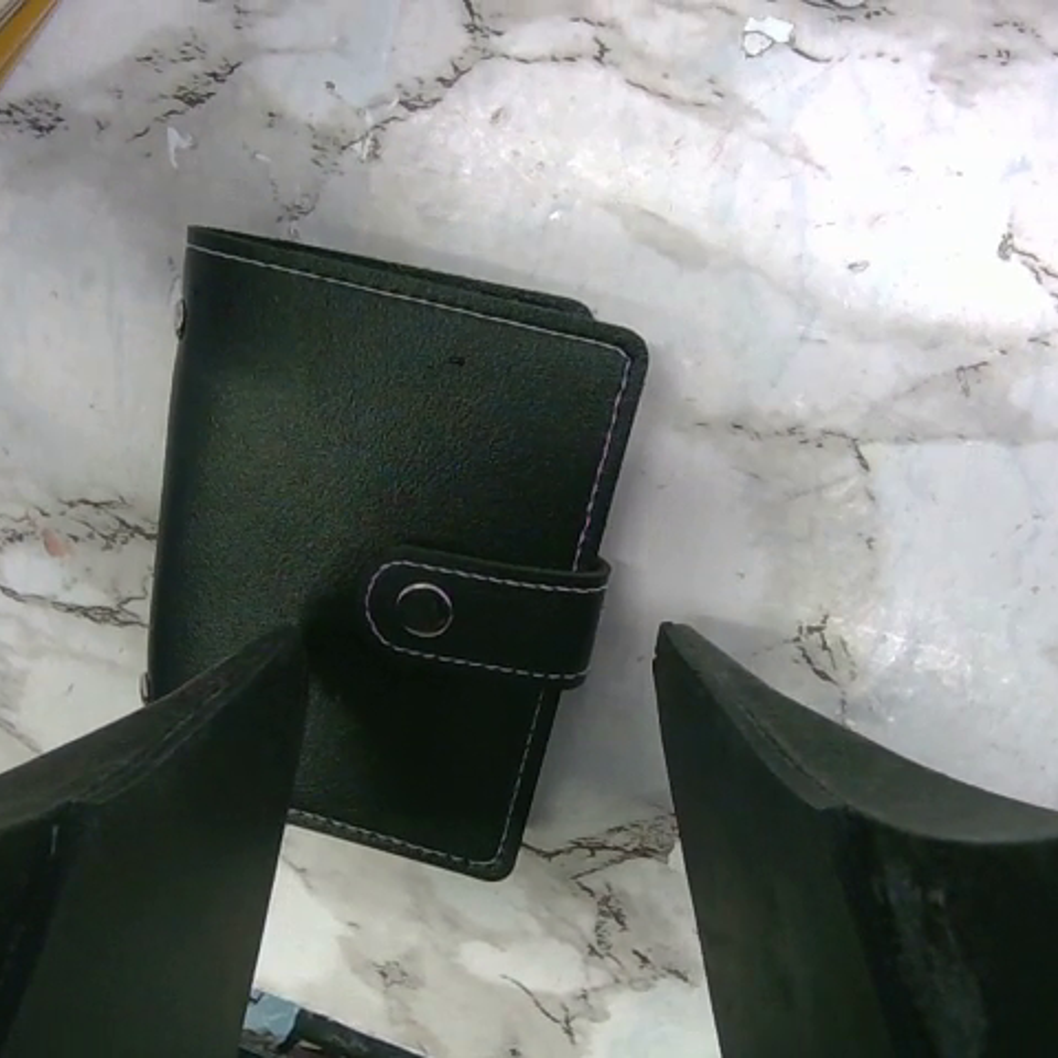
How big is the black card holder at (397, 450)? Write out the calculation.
Actual size ≈ 10.3 cm
Edges: (321, 829), (424, 272)
Apparent size = √((424 − 321)² + (829 − 272)²) = 566 px
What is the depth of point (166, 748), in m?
0.092
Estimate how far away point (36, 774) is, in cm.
8.5
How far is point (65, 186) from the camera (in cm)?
15.9
